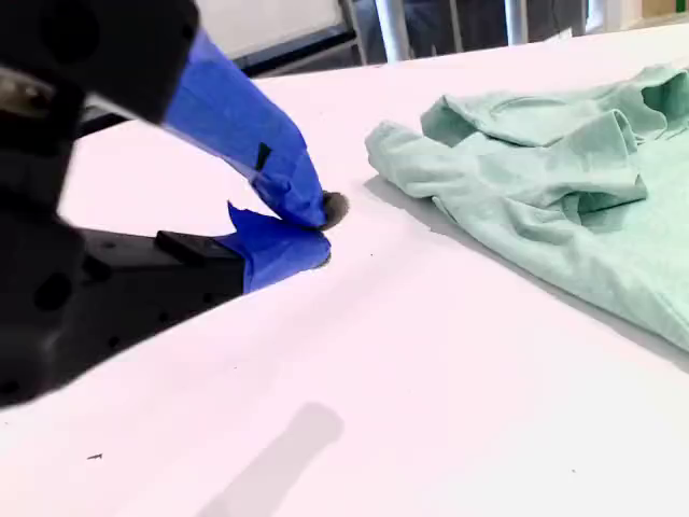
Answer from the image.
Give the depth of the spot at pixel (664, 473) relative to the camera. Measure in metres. The spot at pixel (664, 473) sits about 0.139 m away.
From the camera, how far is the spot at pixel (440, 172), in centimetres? About 30.9 cm.
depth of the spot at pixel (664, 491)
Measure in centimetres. It's about 13.5 cm away.
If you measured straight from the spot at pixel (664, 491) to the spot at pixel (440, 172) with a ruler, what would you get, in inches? I'd say 8.9 in.
